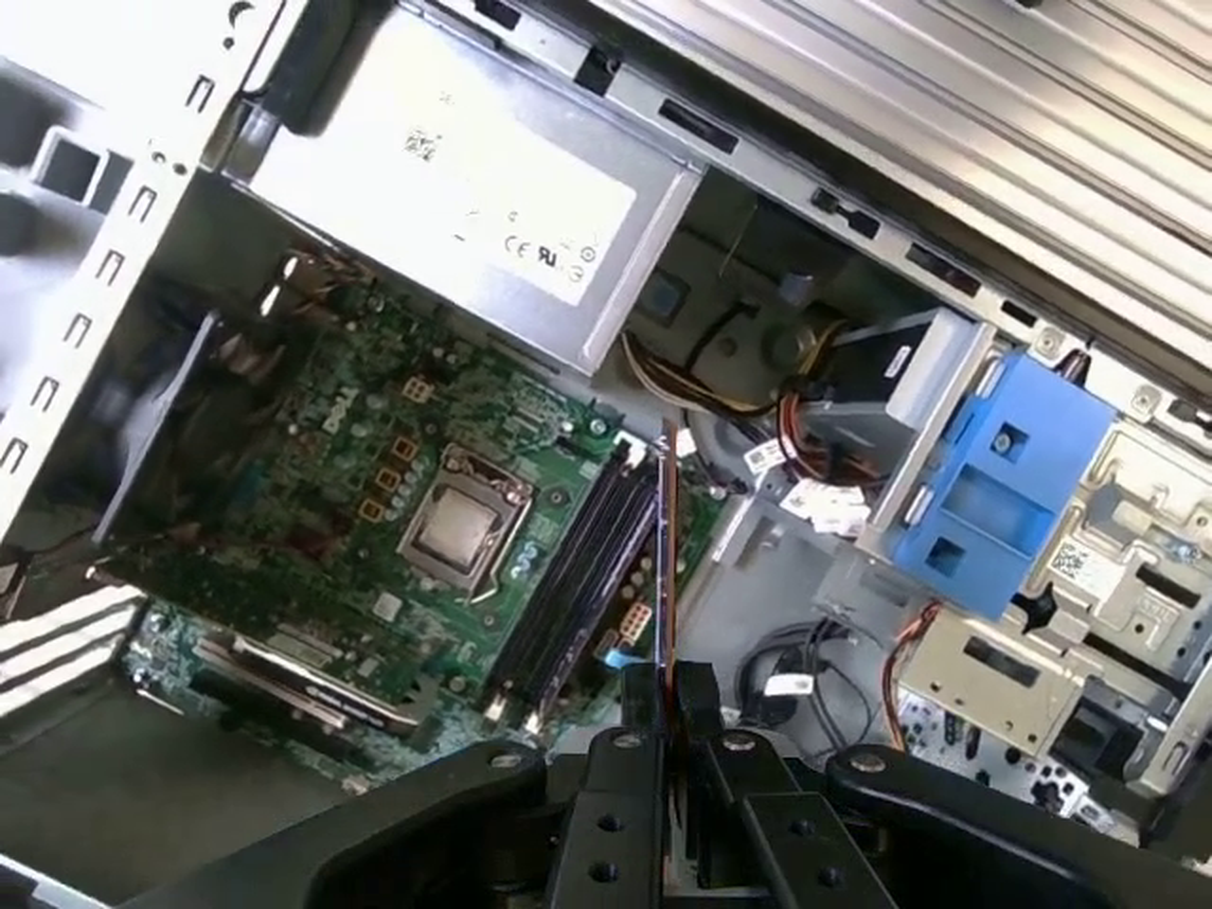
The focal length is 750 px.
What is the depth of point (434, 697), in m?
0.36
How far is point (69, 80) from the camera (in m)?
0.38
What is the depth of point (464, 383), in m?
0.39
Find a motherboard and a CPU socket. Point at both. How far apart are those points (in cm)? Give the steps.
Motherboard: at (423, 557), depth ≈ 39.3 cm
CPU socket: at (474, 510), depth ≈ 39.3 cm
Gap across the image ≈ 3.7 cm
Depth gap = 39.3 - 39.3 = 0.0 cm
Straight-line distance = √(gap across the image² + depth gap²) = √(3.7² + 0.0²) = 3.7 cm
